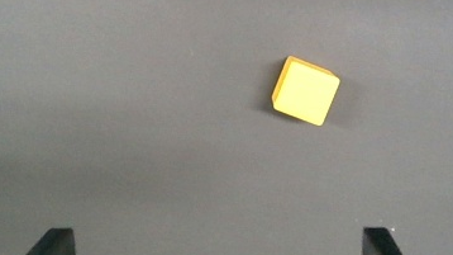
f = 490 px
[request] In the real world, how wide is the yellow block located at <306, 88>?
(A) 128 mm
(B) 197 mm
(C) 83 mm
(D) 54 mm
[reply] D
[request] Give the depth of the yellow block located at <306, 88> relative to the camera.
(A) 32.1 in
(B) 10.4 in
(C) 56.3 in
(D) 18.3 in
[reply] D
